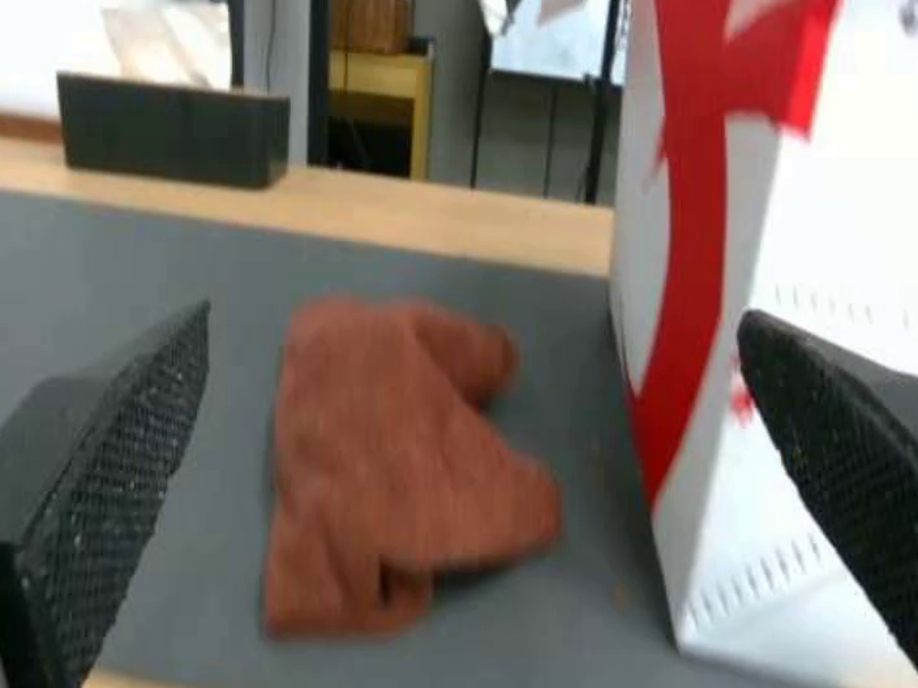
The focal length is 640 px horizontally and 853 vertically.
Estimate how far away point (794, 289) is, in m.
0.18
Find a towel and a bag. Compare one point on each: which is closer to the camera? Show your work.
Towel: pixel (391, 463), depth ≈ 21.7 cm
Bag: pixel (832, 177), depth ≈ 17.5 cm
Depths: 17.5 < 21.7
Closer: bag
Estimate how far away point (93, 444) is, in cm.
8.2
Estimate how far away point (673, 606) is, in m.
0.22
